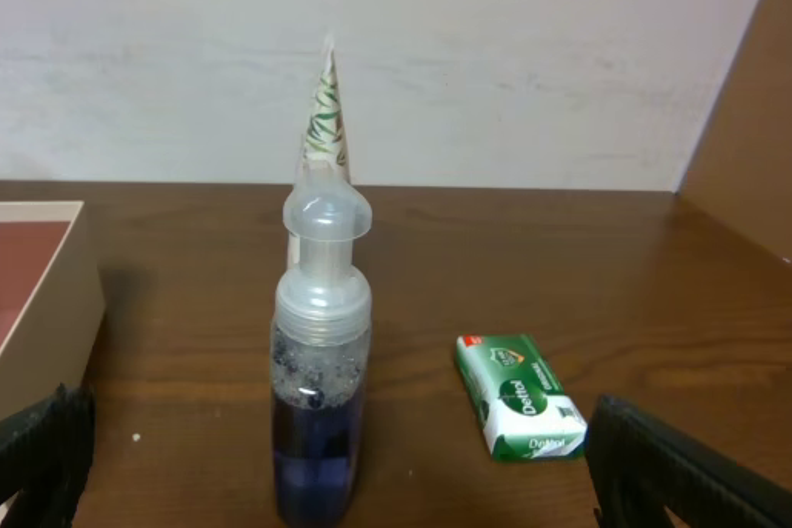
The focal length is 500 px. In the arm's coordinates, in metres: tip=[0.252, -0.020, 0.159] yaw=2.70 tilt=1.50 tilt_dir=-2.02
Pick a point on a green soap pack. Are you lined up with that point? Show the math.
Green soap pack: pixel (532, 422)
Where the gripper would land if lowered straight down: below the picture
Error right in the picture ≈ 0.113 m
Error up in the picture ≈ 0.134 m
Picture right, in the arm's axes = (cos(yaw), sin(yaw)) = (cos(2.70), sin(2.70)) = (-0.904, 0.427)
Picture up, in the arm's axes = (-sin(yaw), cos(yaw)) = (-0.427, -0.904)
Move = error right * picture right + error up * picture up = 0.113 * (-0.904, 0.427) + 0.134 * (-0.427, -0.904) = (-0.159, -0.073) m
Target = tip + move = (0.252, -0.020) + (-0.159, -0.073) = (0.093, -0.093) m
Distance to move = sqrt((-0.159)^2 + (-0.073)^2) = 0.175 m
Lined up (within 0.02 m)? 0.175 >= 0.02, so no
